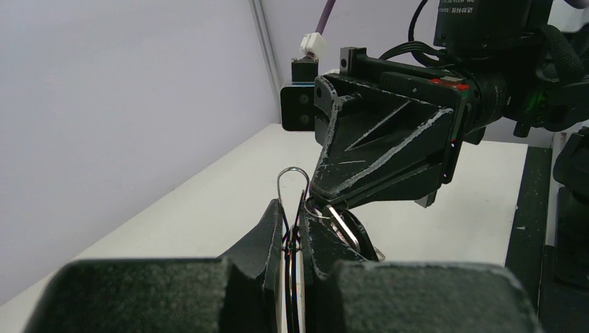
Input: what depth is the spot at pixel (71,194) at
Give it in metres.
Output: Roughly 0.591 metres
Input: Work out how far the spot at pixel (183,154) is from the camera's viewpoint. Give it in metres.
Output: Roughly 0.764 metres
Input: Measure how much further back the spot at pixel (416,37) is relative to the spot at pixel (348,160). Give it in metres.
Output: Roughly 0.518 metres
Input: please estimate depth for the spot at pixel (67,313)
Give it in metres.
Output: Roughly 0.030 metres
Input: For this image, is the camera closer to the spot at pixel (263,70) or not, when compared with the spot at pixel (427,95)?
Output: No
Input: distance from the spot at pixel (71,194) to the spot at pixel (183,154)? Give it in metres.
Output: Roughly 0.250 metres
